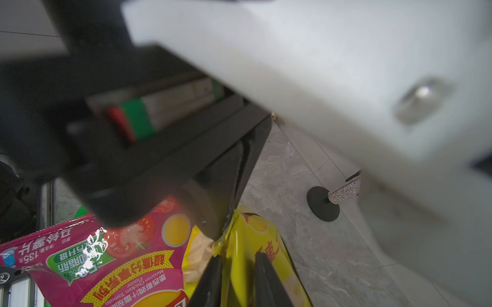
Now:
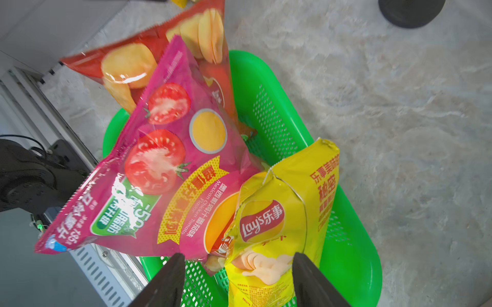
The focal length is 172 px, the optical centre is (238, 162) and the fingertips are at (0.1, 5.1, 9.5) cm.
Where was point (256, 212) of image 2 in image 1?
out of view
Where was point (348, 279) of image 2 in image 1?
out of view
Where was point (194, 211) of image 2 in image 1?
[128, 286]
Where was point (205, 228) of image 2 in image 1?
out of view
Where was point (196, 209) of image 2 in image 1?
[132, 285]
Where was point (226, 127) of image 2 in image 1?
[189, 232]
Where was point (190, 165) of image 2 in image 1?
[150, 246]
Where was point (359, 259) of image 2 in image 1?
out of view
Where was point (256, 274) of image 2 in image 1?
out of view
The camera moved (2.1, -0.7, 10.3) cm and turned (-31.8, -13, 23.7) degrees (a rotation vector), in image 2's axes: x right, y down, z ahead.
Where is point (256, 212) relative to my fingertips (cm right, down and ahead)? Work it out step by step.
In image 1: out of view, so can't triangulate
Depth by eye: about 14.4 cm
Right of the camera: about 1.5 cm
Down from the camera: about 3.9 cm
Offset = (right, down, depth) - fingertips = (1.5, 3.9, 14.4) - (0.1, 5.1, 9.5) = (1.4, -1.2, 4.9) cm
Would closing now pinch that exact spot? no
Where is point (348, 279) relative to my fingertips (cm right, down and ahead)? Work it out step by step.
In image 1: out of view, so can't triangulate
Depth by eye: about 23.1 cm
Right of the camera: about 14.9 cm
Down from the camera: about 14.6 cm
Offset = (right, down, depth) - fingertips = (14.9, 14.6, 23.1) - (0.1, 5.1, 9.5) = (14.8, 9.5, 13.6) cm
Would closing now pinch that exact spot? no
